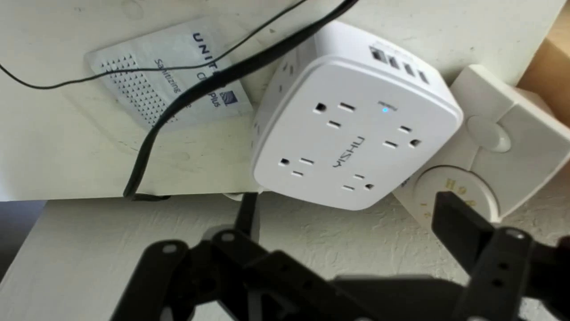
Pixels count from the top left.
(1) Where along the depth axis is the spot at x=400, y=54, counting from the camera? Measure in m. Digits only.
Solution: 0.176
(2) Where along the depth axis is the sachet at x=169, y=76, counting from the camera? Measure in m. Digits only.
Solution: 0.193
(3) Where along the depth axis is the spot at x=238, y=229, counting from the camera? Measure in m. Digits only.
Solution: 0.124
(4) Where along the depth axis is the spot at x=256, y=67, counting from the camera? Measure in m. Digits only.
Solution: 0.186
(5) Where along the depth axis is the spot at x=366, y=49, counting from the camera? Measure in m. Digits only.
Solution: 0.161
